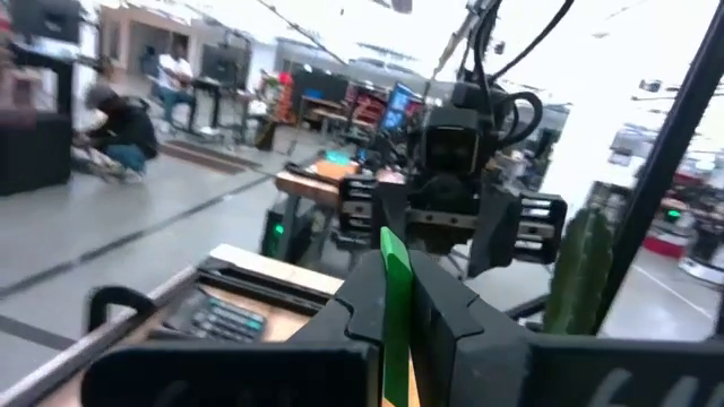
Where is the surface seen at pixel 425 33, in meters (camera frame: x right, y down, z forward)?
(0.838, -2.363, 4.976)

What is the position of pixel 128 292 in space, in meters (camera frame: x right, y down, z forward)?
(-0.374, 0.136, 0.576)

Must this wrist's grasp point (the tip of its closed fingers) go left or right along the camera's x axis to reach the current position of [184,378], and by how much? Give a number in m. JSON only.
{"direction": "left", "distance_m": 0.027}

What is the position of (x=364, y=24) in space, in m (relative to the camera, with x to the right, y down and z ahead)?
(0.005, -2.523, 5.049)

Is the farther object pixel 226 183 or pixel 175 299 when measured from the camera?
pixel 226 183

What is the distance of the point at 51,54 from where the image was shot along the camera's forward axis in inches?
129.63

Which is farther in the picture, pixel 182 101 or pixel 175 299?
pixel 182 101

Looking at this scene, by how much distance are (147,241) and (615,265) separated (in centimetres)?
282.0

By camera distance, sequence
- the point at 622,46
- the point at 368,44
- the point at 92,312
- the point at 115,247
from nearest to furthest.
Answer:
the point at 92,312 → the point at 115,247 → the point at 622,46 → the point at 368,44

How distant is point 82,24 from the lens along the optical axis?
337.9 cm

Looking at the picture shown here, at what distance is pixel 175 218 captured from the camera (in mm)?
3058

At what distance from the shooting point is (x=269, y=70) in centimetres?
535.8

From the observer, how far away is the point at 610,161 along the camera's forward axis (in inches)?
173.30

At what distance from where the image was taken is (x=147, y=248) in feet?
8.29

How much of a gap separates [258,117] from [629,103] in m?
4.89

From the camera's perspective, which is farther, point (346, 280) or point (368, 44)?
point (368, 44)

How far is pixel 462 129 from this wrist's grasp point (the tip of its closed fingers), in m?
0.20

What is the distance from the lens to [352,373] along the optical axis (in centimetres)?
3.7

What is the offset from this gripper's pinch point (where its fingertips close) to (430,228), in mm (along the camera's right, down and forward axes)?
(45, 0, 197)

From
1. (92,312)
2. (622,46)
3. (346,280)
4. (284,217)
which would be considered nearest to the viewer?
(346,280)

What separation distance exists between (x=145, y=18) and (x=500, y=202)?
249.01 inches

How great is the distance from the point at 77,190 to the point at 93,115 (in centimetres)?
92.0

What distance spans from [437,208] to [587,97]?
5.09 metres

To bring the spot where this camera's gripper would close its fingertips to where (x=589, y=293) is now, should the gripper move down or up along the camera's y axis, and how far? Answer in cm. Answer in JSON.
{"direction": "down", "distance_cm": 10.5}

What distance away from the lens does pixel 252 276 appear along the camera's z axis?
77.5cm

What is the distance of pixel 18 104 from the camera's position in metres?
3.09

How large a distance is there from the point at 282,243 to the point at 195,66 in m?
4.50
